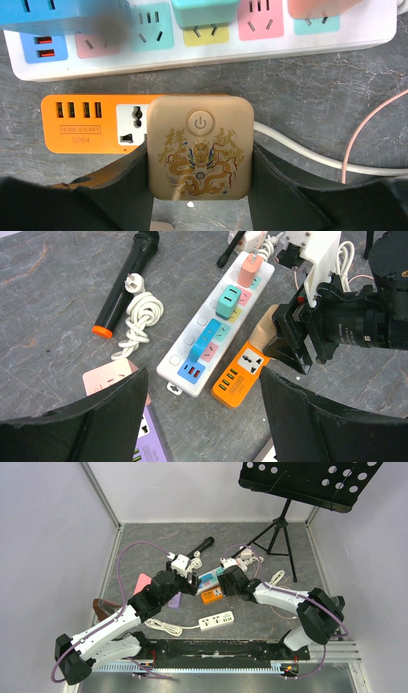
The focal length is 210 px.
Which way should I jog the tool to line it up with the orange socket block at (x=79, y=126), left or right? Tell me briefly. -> Left!
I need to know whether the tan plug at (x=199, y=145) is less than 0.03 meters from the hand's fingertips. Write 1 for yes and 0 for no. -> 0
